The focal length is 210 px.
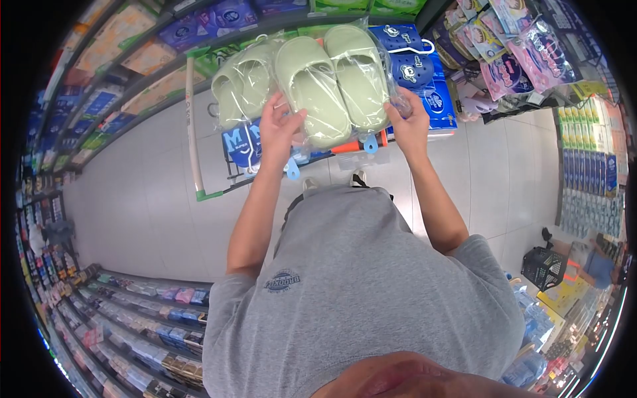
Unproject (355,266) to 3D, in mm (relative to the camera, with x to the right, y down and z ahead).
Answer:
(36, 76, 263)

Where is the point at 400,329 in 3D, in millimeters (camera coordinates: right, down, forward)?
(72, 120, 169)

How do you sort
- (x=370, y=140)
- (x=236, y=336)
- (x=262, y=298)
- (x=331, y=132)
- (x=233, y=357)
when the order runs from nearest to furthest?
(x=233, y=357), (x=236, y=336), (x=262, y=298), (x=331, y=132), (x=370, y=140)

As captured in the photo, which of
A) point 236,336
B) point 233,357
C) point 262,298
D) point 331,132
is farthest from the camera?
point 331,132

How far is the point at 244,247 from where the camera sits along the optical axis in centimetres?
34.5

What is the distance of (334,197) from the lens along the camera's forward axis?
0.427 m

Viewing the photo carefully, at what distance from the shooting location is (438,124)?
0.488 meters

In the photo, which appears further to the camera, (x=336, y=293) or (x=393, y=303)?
(x=336, y=293)

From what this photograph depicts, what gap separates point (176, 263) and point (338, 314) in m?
2.088

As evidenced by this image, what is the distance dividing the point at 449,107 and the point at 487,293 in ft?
1.718

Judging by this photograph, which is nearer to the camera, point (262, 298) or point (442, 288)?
point (442, 288)

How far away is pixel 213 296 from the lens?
28.0 centimetres

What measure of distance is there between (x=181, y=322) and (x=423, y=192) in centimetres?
176.5

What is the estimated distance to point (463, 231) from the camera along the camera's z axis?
34.8 centimetres

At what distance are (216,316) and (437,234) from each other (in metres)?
0.401

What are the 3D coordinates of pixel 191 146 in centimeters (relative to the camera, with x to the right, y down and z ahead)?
(-40.3, -18.2, 48.8)

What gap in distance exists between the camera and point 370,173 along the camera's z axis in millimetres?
1435

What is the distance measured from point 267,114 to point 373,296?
0.332 metres

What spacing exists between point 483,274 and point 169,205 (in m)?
2.038

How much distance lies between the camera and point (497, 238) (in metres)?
1.531

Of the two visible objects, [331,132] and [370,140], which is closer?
[331,132]

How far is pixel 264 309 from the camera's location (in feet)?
0.686

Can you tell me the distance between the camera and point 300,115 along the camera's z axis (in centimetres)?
32.9
